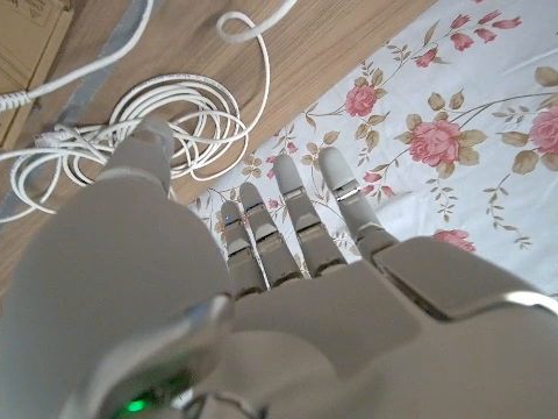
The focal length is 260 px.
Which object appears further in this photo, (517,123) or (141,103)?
(517,123)

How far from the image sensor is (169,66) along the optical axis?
0.935 ft

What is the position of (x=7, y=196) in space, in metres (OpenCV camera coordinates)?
(-0.370, -0.017, 0.321)

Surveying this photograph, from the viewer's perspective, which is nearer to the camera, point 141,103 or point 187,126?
point 141,103

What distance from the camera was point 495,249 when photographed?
304 millimetres

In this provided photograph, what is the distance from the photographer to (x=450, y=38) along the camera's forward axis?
364 mm

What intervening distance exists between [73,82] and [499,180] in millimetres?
469

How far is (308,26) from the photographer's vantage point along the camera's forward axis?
32.4 centimetres

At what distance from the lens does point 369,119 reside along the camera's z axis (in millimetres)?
395

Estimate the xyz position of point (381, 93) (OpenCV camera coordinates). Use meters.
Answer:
(0.147, -0.154, 0.393)

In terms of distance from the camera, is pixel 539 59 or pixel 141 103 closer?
pixel 141 103

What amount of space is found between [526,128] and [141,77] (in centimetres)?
42.7

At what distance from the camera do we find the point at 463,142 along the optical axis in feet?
1.100

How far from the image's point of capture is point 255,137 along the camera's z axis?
0.451 meters

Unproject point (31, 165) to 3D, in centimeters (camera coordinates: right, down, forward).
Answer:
(-29.9, -4.9, 28.9)

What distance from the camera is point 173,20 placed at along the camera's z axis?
0.251m

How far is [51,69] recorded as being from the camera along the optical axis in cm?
23.3

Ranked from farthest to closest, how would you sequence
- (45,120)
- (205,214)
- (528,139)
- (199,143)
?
1. (205,214)
2. (199,143)
3. (528,139)
4. (45,120)

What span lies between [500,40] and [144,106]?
16.74 inches

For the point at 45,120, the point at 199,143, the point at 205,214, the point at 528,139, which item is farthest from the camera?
the point at 205,214

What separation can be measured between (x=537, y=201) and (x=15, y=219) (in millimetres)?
668

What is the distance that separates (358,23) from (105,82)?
12.55 inches

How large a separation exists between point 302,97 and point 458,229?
0.272 meters
